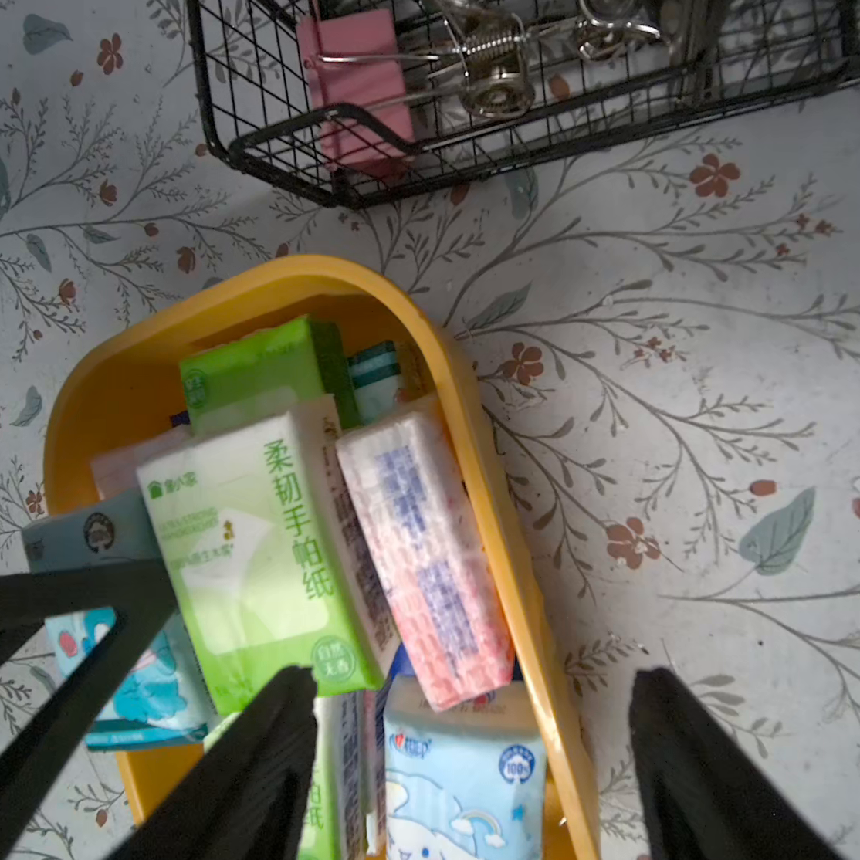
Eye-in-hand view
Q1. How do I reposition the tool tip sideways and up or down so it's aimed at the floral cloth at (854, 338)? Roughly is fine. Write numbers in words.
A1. right: thirteen centimetres, up: three centimetres

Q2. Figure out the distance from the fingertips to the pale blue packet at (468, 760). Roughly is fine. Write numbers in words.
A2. eight centimetres

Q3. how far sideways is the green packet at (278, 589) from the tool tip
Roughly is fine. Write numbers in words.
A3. left: six centimetres

